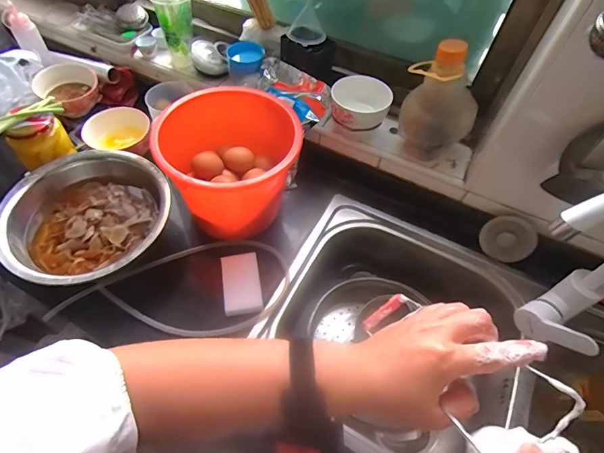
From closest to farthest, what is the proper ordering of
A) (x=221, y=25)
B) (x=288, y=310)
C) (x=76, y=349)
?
1. (x=76, y=349)
2. (x=288, y=310)
3. (x=221, y=25)

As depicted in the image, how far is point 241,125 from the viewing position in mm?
682

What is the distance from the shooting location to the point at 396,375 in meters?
0.300

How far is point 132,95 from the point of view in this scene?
0.908 meters

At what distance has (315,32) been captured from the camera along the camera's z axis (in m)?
0.691

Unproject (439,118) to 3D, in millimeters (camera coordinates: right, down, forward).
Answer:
(216, -172, 611)

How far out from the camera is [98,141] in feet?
2.651

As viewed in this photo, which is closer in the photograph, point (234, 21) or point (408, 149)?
point (408, 149)

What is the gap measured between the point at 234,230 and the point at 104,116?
41.0 centimetres

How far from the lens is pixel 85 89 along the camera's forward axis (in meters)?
0.908

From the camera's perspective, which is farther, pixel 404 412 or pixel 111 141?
pixel 111 141

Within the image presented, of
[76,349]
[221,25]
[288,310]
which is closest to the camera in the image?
[76,349]

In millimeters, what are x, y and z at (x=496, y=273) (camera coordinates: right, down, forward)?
(349, 84, 699)

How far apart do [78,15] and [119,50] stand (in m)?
0.119

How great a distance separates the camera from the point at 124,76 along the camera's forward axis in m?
0.879

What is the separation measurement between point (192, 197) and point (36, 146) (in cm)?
33.7

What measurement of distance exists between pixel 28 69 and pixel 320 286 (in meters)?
0.796

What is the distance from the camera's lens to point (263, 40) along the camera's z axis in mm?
787

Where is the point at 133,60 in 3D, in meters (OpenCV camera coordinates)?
(-0.397, -0.389, 0.868)

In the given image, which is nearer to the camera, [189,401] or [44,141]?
[189,401]

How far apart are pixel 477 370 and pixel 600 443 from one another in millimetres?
650

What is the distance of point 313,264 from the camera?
70.5cm

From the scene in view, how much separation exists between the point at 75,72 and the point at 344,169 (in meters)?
0.687
